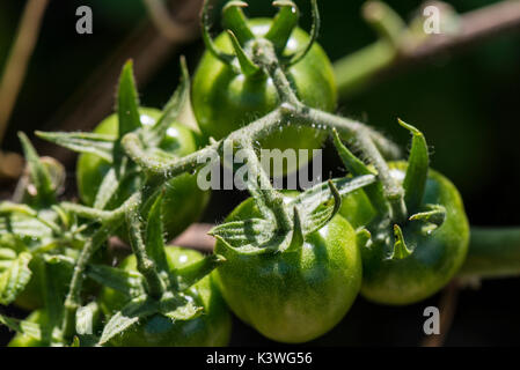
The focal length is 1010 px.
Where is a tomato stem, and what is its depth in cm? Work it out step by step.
Location: (141, 251)
Edges: (130, 205), (156, 298)
Apparent size = √((156 - 130)² + (298 - 205)²) = 97 px
Actual size ≈ 2.0 cm
Depth = focal length × actual size / apparent size = 1010 × 2.0 / 97 = 20.8 cm
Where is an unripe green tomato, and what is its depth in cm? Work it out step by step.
Location: (261, 94)
Edges: (192, 96), (336, 91)
Apparent size = √((336 - 192)² + (96 - 91)²) = 144 px
Actual size ≈ 3.3 cm
Depth = focal length × actual size / apparent size = 1010 × 3.3 / 144 = 23.1 cm
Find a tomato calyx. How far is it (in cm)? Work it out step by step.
Location: (301, 223)
Edges: (228, 249), (374, 180)
Apparent size = √((374 - 228)² + (249 - 180)²) = 161 px
Actual size ≈ 3.3 cm
Depth = focal length × actual size / apparent size = 1010 × 3.3 / 161 = 20.7 cm
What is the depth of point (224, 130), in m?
0.235
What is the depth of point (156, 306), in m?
0.214
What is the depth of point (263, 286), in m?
0.210
